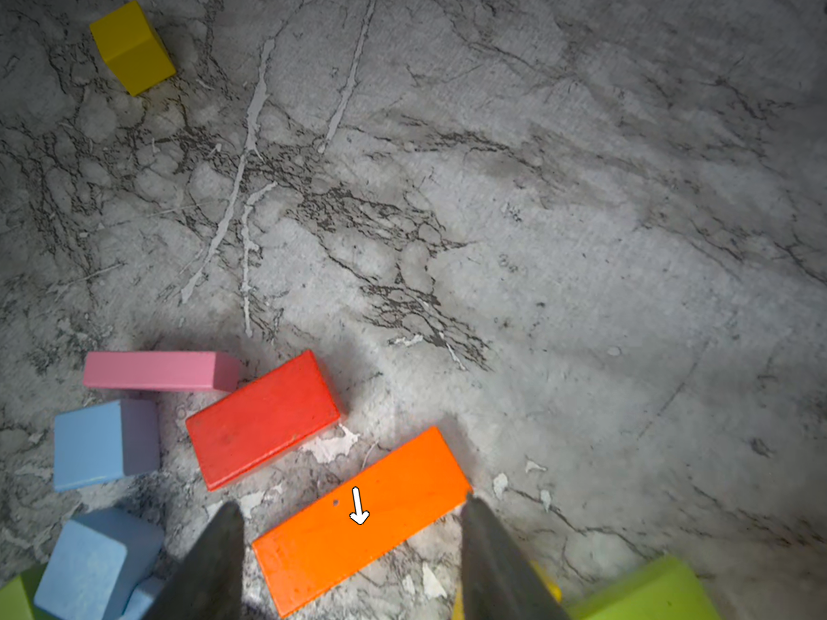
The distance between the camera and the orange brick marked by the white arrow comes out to 186 millimetres.
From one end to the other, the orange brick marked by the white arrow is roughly 89 millimetres.
